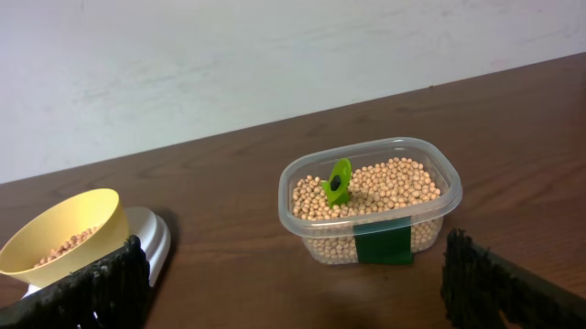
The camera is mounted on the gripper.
The camera's distance to pixel column 449, row 124 is greater than its distance to pixel column 453, row 256 by 354 mm.
The camera's distance to pixel column 254, row 164 is greater than its distance to pixel column 279, row 240 by 158 mm.
The camera's distance to pixel column 103, row 202 is greater than its distance to pixel column 503, row 247 by 93 mm.
From where the picture was taken, pixel column 443, row 259 is about 262 mm away.
